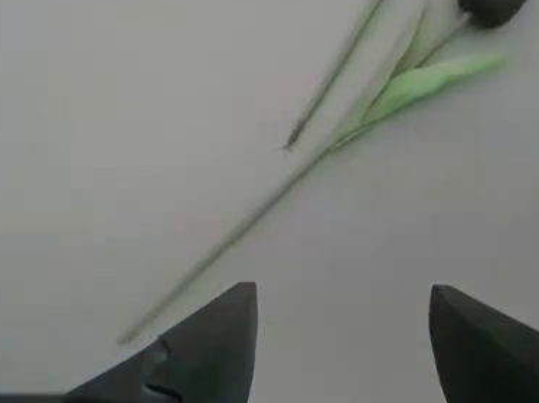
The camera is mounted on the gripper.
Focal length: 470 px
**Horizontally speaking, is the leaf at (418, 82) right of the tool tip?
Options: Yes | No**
Yes

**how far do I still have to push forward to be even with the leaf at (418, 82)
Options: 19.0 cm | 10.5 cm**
19.0 cm

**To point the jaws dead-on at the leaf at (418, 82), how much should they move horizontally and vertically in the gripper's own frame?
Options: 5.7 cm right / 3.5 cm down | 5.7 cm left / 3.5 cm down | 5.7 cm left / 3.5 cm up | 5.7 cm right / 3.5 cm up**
5.7 cm right / 3.5 cm up

